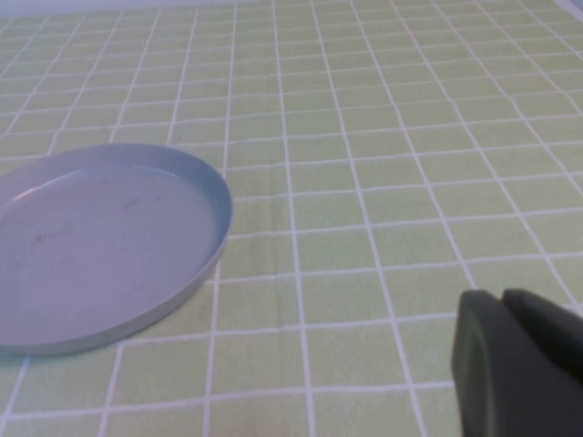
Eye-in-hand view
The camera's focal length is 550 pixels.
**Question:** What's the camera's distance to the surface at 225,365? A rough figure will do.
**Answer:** around 0.28 m

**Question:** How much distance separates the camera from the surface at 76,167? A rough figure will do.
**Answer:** around 0.41 m

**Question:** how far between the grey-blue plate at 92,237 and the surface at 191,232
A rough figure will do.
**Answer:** around 0.06 m

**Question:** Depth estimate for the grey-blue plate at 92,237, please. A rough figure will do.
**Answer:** around 0.36 m

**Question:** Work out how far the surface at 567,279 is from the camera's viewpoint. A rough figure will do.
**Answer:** around 0.31 m

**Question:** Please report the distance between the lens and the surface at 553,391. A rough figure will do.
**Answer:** around 0.08 m

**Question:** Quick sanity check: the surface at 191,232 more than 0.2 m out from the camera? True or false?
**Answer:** true

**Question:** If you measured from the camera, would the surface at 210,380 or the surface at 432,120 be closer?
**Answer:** the surface at 210,380

